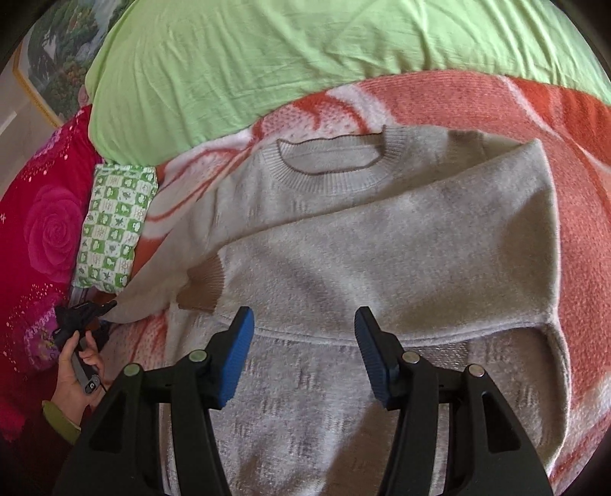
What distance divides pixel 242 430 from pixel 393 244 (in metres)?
0.219

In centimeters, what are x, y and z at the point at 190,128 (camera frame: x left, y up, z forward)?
(21.7, 23.8, 36.8)

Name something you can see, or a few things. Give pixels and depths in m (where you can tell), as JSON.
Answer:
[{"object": "pink rose-print cover", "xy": [41, 228]}, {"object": "orange-and-white blanket", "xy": [573, 152]}, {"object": "green checked pillow", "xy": [114, 228], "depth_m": 0.439}, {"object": "grey sweater", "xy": [382, 267], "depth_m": 0.200}, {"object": "brown cuff", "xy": [204, 284]}]

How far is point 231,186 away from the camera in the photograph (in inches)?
11.29

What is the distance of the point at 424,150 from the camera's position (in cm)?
20.9

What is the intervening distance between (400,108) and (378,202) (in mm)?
153

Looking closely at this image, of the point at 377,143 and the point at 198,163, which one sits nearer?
the point at 377,143

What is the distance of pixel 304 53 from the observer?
22.2 cm

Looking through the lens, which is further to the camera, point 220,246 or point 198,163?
point 198,163

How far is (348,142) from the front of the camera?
27.5 centimetres

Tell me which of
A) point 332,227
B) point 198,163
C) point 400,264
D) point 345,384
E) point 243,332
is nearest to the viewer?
point 243,332

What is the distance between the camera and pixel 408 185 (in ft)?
0.717

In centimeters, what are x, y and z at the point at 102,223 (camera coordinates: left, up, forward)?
(50.6, 7.0, 42.5)

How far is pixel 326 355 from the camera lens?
6.81 inches

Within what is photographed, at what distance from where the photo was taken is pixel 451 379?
0.211 ft

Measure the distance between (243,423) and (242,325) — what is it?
5.45 inches

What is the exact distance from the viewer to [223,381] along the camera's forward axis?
69 millimetres

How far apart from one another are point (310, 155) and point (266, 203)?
3.55 inches
